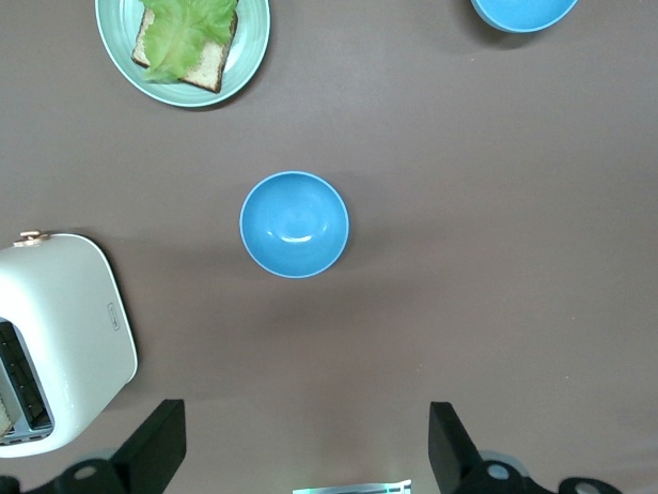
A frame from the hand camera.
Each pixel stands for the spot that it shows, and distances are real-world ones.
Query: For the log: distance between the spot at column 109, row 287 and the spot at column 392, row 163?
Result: Just about 40.9 centimetres.
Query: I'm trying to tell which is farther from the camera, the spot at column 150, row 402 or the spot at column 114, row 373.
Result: The farther one is the spot at column 150, row 402.
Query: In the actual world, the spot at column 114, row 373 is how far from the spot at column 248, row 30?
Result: ~46.0 centimetres
